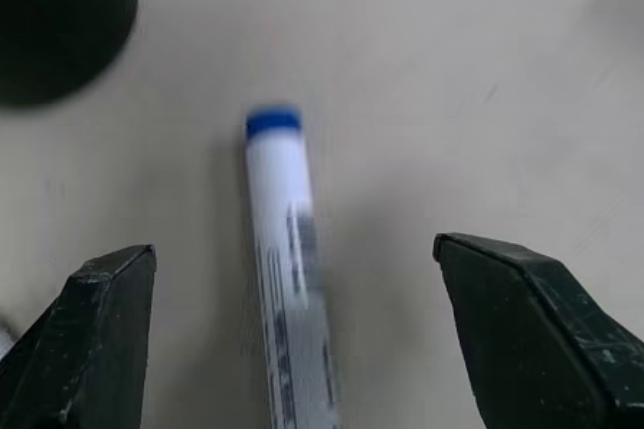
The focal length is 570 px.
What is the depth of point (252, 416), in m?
0.114
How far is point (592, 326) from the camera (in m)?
0.067
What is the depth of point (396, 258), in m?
0.116
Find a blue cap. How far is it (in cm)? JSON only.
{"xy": [271, 118], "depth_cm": 12.4}
